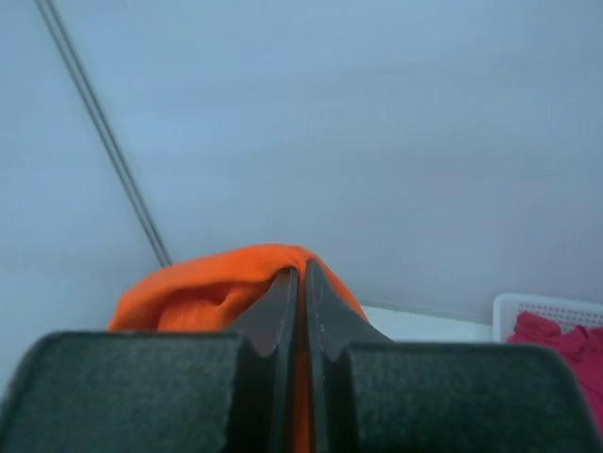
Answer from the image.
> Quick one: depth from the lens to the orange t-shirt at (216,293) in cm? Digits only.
14.7
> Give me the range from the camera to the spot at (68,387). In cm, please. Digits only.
3.1
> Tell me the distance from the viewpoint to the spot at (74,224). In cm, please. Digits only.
92.4
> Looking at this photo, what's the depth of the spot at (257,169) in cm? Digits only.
85.4
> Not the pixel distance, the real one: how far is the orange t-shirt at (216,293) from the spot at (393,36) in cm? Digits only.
59.2
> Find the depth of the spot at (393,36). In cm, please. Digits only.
60.0
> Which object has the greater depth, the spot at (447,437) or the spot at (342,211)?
spot at (342,211)
